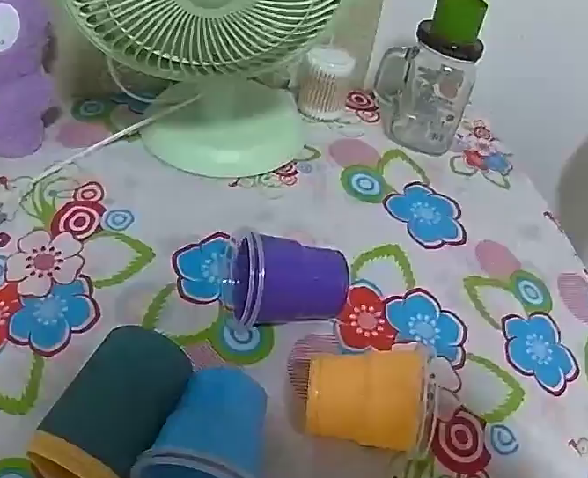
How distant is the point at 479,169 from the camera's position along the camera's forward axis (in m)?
0.617

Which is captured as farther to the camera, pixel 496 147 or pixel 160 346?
pixel 496 147

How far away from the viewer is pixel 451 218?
1.774ft

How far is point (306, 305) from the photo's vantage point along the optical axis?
1.274 ft

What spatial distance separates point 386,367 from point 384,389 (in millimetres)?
15

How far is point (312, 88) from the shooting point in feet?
1.993

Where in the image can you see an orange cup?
(363, 399)

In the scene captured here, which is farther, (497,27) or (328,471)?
(497,27)

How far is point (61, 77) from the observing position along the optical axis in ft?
1.902

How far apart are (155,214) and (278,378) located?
19.5cm

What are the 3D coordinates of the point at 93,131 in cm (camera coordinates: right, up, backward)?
(-21.3, 12.4, -55.7)

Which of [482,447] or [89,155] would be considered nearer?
[482,447]

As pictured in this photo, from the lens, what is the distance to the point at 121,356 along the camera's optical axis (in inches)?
12.44

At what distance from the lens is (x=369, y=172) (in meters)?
0.572

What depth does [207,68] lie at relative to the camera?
423 millimetres

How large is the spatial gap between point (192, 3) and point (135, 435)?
0.290 m

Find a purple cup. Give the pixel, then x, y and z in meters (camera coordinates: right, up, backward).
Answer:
[291,279], at (-0.001, -0.028, -0.376)

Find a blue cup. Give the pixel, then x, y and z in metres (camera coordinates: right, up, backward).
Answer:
(203, 441), at (-0.047, -0.107, -0.271)

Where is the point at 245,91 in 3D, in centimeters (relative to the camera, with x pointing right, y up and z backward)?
(-5.1, 17.1, -60.4)

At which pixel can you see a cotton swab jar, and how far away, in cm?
(327, 81), 59.2 cm
